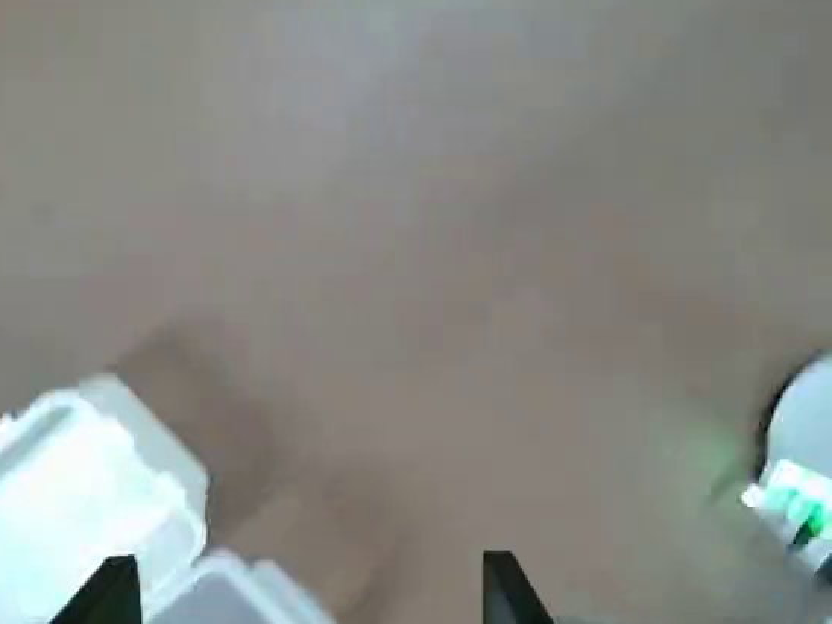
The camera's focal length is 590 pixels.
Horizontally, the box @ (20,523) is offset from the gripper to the left.
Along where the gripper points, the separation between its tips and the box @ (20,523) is 31.9 centimeters.
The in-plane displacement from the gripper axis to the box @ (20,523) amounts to 26.7 centimeters left and 12.7 centimeters down.
